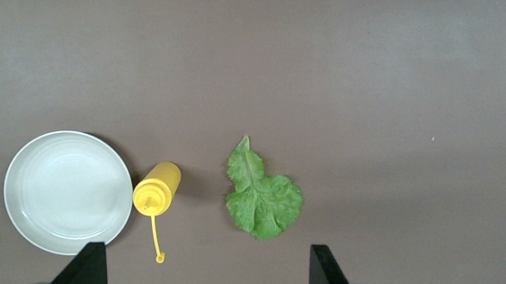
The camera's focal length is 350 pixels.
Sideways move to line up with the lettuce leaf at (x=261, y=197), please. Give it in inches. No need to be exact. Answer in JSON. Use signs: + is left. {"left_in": -2}
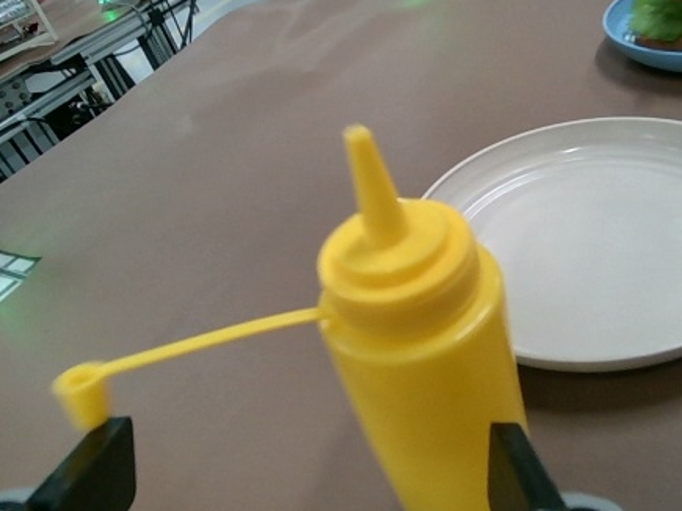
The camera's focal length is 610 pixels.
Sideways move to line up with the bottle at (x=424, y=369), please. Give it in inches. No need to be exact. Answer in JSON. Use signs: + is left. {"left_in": -1}
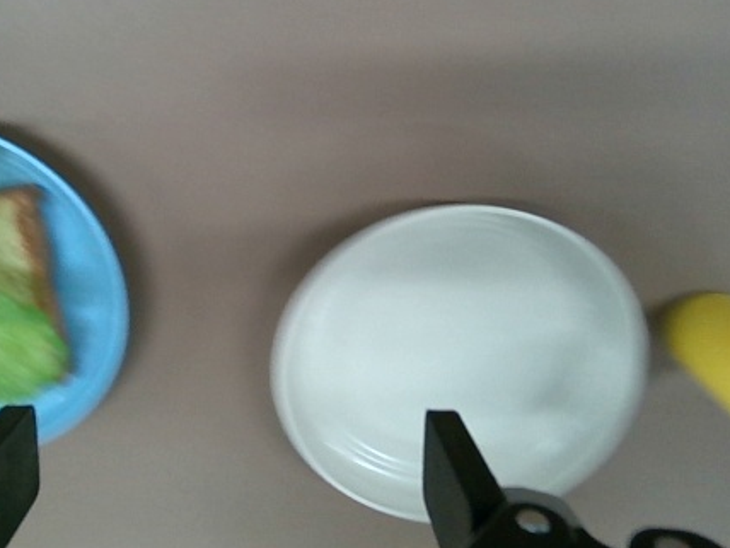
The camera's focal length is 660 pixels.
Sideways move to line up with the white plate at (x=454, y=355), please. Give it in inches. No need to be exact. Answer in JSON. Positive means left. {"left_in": -4}
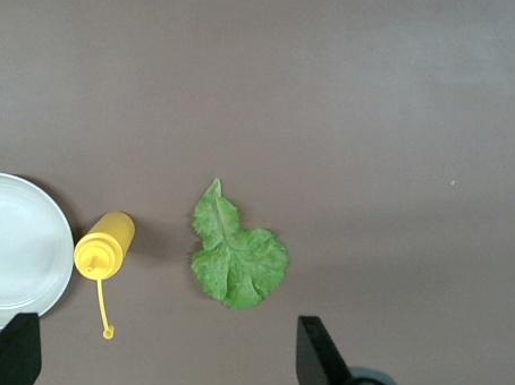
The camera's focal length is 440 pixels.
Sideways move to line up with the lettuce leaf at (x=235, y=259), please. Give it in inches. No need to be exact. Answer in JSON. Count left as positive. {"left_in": -2}
